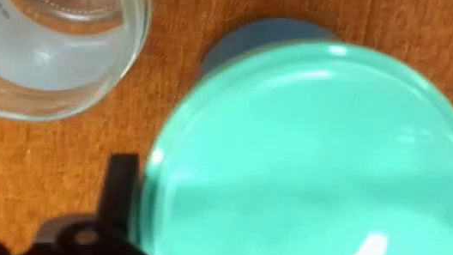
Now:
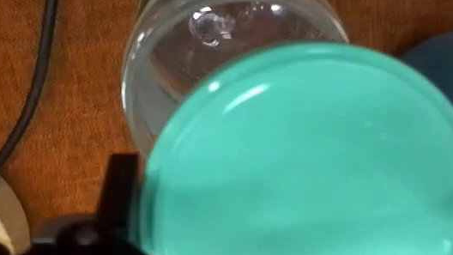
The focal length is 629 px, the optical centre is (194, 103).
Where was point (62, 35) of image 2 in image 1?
out of view
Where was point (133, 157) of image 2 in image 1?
on the gripper
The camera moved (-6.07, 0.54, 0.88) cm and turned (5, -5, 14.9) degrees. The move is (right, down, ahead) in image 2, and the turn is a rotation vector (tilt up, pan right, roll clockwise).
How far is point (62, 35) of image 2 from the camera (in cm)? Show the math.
Match in image 1: out of view, so can't triangulate
Depth by eye ~ 31.9 cm
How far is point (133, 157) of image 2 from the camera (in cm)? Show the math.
Match in image 1: it moves with the camera, so can't triangulate
Depth by eye ~ 14.8 cm
